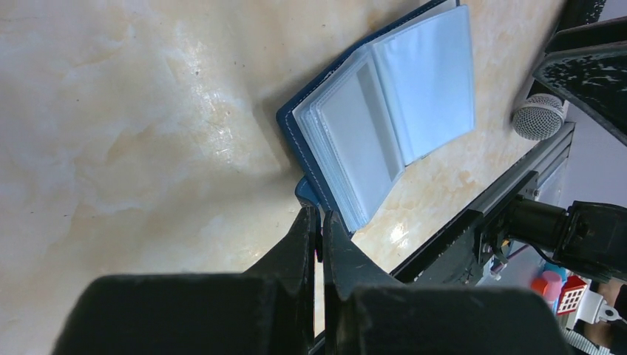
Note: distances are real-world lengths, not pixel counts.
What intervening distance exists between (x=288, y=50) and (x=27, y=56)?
103 millimetres

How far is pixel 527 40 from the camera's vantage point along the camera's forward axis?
36.7 cm

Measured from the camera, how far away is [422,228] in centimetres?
31.1

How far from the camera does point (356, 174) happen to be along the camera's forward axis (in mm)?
194

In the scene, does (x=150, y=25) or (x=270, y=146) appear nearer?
(x=150, y=25)

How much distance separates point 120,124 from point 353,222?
5.35 inches

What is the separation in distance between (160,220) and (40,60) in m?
0.07

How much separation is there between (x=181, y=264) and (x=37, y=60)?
0.10 meters

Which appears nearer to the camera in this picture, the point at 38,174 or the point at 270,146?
the point at 38,174

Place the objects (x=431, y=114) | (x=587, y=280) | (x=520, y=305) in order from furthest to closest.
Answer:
(x=587, y=280)
(x=431, y=114)
(x=520, y=305)

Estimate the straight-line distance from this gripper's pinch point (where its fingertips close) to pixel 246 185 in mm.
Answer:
45

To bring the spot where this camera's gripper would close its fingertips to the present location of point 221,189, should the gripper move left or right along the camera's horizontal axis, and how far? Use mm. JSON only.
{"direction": "left", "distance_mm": 48}

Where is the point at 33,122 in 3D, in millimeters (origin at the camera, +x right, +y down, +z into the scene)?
(-96, -19, 106)

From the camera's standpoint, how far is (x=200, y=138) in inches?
5.73

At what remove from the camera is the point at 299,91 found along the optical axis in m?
0.17

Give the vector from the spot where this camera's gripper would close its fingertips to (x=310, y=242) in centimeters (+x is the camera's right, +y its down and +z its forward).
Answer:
(-0.3, 0.2, -4.7)

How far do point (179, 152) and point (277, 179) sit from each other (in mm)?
56

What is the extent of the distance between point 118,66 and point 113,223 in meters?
0.06

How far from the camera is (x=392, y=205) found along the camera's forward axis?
0.27 metres

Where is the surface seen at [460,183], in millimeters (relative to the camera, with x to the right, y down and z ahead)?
(152, 6, 342)

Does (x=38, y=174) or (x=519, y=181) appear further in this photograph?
(x=519, y=181)

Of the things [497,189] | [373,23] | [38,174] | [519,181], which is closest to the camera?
[38,174]

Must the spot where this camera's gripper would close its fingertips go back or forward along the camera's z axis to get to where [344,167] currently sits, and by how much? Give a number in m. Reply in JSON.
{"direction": "forward", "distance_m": 0.036}

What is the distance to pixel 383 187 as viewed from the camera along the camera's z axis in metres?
0.22

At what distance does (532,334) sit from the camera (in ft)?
0.10

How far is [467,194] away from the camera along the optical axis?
365 millimetres

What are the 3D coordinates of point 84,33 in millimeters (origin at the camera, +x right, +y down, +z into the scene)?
(-81, -50, 109)
